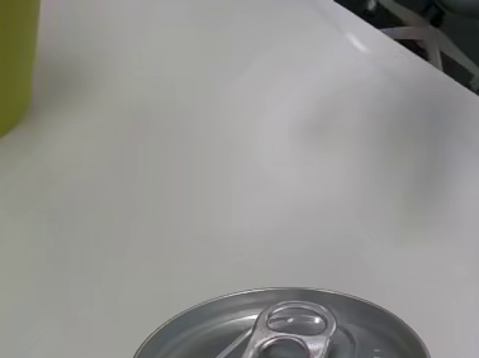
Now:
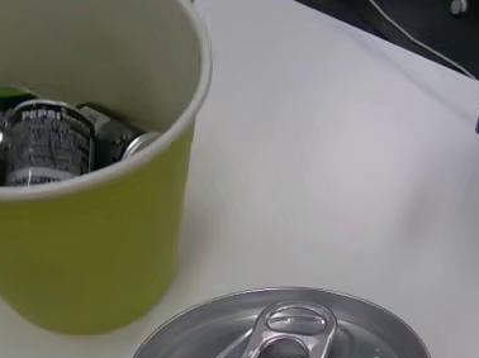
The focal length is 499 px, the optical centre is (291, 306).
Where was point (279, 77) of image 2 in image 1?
out of view
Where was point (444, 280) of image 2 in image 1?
[345, 192]
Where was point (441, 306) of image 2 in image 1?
[341, 216]
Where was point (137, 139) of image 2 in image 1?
out of view
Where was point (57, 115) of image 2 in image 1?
out of view
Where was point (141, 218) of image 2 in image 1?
out of view
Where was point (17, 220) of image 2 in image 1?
out of view
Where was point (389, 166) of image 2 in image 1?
[295, 83]
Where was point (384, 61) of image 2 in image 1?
out of view
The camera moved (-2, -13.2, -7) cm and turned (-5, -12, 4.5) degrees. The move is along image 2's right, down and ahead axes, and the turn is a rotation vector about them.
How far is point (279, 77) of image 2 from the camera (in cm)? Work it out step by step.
Match in image 1: out of view, so can't triangulate
Estimated depth ≈ 61.5 cm
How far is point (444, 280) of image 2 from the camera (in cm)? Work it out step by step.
Match in image 1: (345, 192)
Lens distortion: small
Corrected for the turn = (345, 192) rotated by (5, 12, -4.5) degrees = (446, 130)
Disparity in y = 130 − 280 = -150 px
Pixels from centre = 130 − 306 = -176 px
Depth = (focal length × move down − pixels from centre × move ahead) / disparity = (499 × (-13.2) − (-176) × (-7)) / (-150) = (-6586.8 − 1232) / (-150) = -7818.8 / (-150) = 52.1 cm
